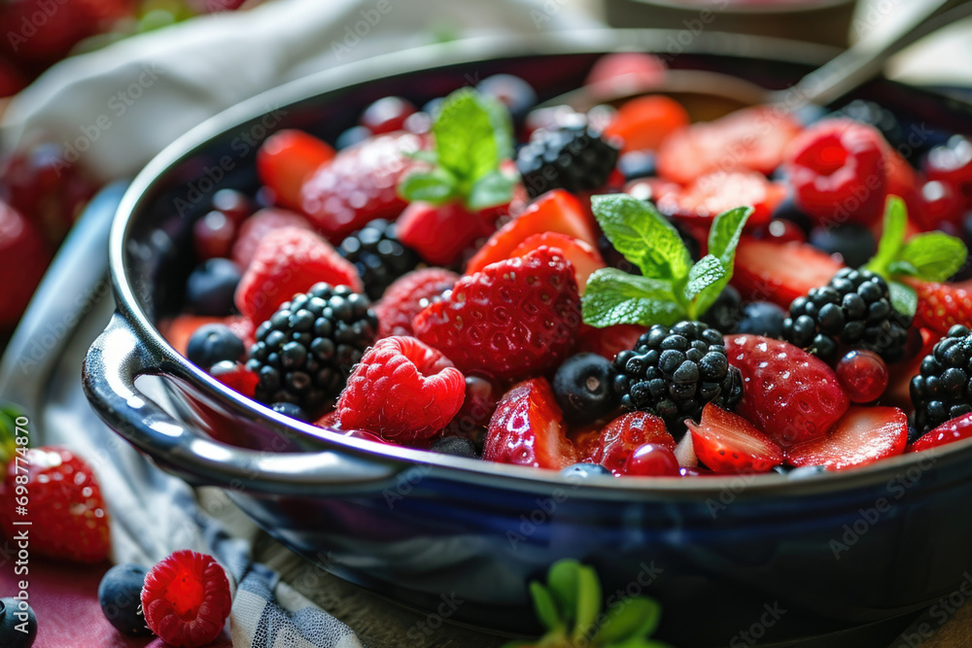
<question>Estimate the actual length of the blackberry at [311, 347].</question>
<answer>Somewhere around 3.0 cm.</answer>
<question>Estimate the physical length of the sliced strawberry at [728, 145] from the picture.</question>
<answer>That's around 3.9 cm.</answer>
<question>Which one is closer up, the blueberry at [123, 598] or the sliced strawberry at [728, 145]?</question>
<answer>The blueberry is closest.</answer>
